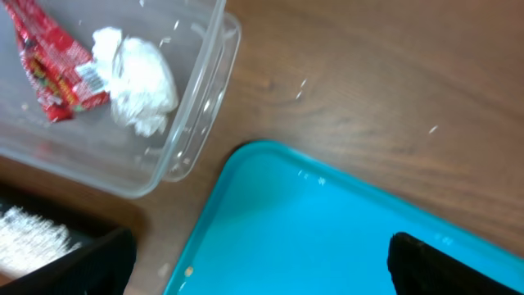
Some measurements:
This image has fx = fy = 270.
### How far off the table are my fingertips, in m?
0.210 m

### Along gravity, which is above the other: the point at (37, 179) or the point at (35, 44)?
the point at (35, 44)

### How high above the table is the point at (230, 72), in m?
0.000 m

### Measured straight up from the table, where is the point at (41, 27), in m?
0.037 m

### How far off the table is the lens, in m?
0.304 m

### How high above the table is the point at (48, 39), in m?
0.041 m

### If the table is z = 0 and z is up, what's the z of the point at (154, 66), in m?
0.040 m

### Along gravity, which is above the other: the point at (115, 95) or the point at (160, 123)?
the point at (115, 95)

